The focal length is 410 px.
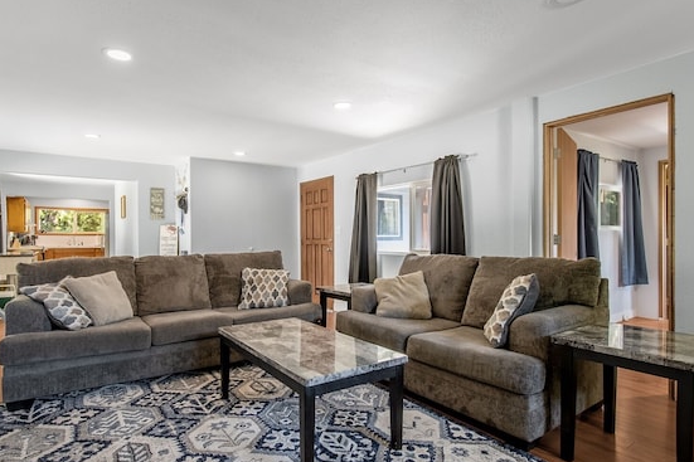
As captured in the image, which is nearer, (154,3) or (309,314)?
(154,3)

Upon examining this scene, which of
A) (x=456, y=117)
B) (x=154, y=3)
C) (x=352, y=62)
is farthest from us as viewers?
(x=456, y=117)

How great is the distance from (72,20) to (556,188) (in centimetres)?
361

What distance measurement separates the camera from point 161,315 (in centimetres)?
336

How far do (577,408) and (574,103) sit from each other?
229cm

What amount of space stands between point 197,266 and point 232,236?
8.37 feet

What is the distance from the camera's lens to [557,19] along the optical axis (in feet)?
7.50

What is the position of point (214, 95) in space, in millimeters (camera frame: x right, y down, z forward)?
(-1079, -1102, 3345)

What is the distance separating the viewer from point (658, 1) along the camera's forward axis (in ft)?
7.06

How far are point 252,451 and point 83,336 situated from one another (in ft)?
4.96

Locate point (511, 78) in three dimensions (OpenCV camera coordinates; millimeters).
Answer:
(1212, -1121, 3124)

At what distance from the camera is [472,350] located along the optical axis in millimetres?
2330

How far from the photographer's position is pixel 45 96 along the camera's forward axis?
3276 mm

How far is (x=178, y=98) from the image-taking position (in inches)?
135

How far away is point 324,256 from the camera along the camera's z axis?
6268 millimetres

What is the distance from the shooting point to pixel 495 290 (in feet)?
9.52

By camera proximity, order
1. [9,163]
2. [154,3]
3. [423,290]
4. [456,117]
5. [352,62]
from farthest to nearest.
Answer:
[9,163] > [456,117] > [423,290] > [352,62] > [154,3]

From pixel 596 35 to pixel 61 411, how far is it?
3947mm

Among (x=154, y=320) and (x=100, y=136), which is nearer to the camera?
(x=154, y=320)

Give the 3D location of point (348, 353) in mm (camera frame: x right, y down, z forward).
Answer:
(4, 642, 2149)

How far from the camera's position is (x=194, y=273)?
375 centimetres

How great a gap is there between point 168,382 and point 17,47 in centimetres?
238

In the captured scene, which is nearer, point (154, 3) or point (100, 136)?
point (154, 3)
